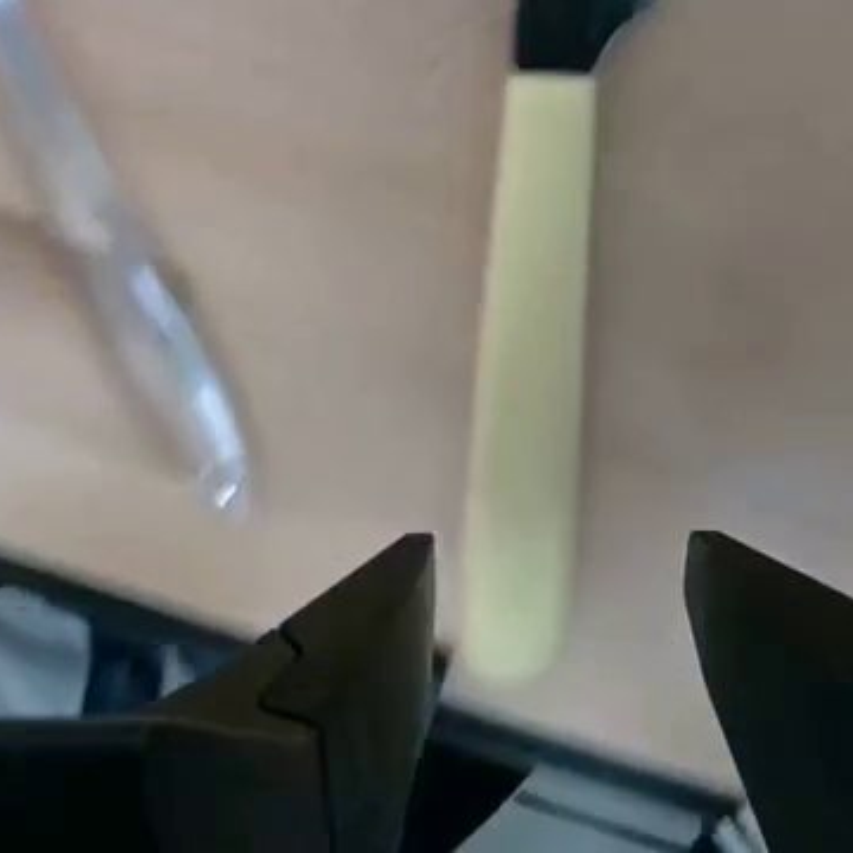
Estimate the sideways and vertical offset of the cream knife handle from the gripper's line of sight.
0.4 centimeters left, then 2.4 centimeters up
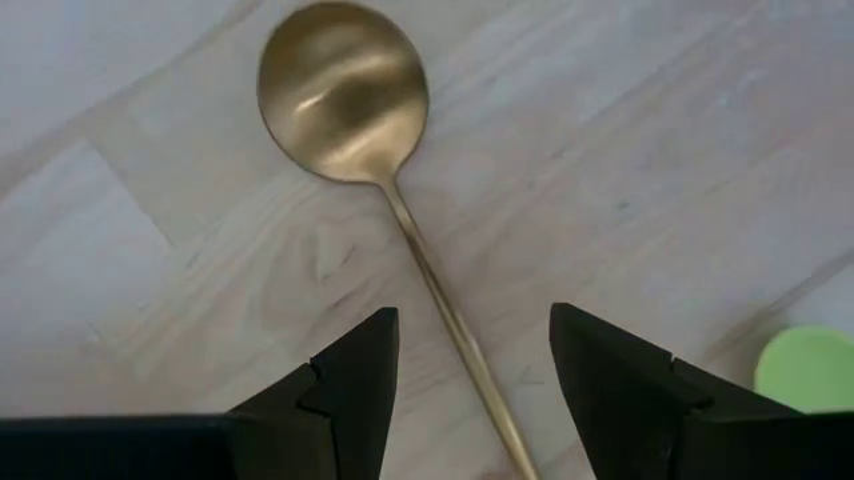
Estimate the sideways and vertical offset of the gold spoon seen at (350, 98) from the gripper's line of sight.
3.5 centimeters left, then 5.2 centimeters up
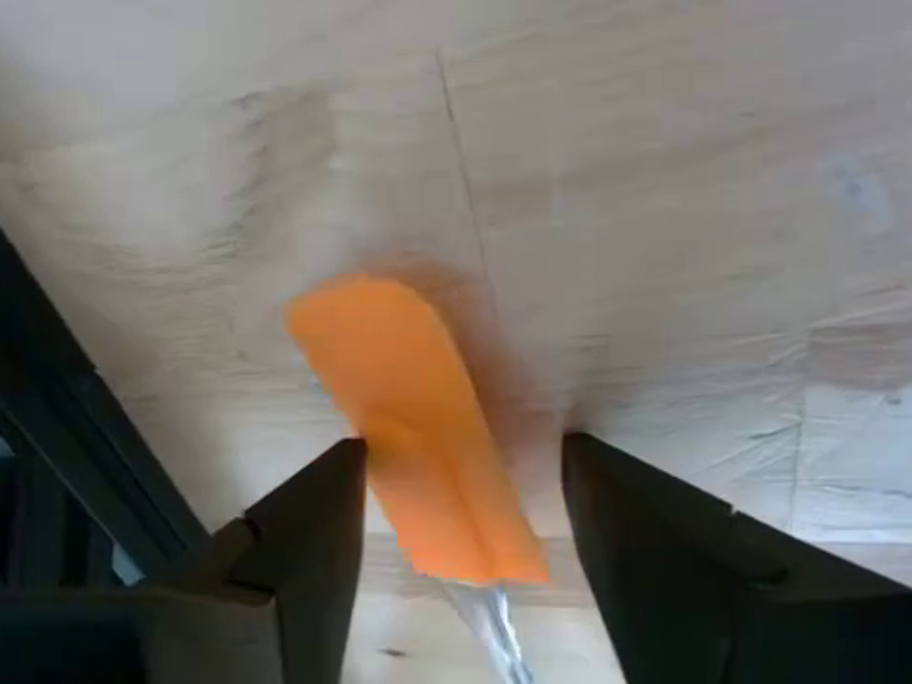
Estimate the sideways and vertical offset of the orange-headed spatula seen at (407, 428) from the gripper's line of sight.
0.9 centimeters left, then 0.5 centimeters up
